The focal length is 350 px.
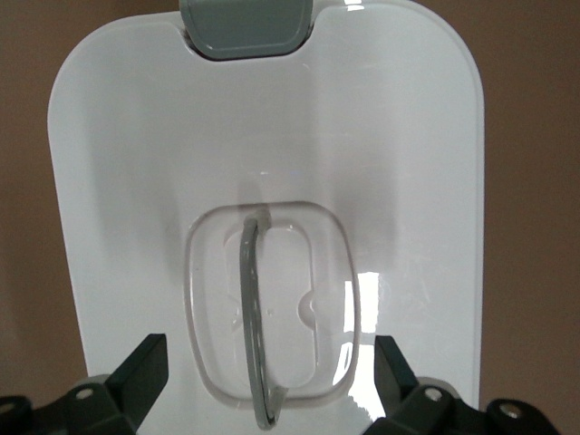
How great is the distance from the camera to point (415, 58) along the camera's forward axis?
0.561 feet

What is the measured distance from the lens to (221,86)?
178 millimetres

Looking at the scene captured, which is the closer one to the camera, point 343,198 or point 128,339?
point 343,198

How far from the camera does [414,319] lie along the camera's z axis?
19.6 centimetres

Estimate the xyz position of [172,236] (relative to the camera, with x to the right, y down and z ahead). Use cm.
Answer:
(-6.7, 0.9, 19.6)

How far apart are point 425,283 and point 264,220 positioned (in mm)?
94

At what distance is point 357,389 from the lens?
206 mm

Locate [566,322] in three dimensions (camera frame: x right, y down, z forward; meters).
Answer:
(0.152, 0.056, 0.193)

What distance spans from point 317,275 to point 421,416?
0.11m

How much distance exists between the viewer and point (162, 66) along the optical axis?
0.585 feet

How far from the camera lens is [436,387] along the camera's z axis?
0.350 feet

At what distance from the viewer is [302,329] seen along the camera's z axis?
0.20 m

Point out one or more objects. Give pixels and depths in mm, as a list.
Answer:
- thin grey handle (252, 309): 189 mm

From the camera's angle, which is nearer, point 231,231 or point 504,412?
point 504,412

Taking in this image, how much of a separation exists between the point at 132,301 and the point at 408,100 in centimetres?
18.8

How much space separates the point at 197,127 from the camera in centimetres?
18.3

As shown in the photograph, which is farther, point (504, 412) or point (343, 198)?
point (343, 198)
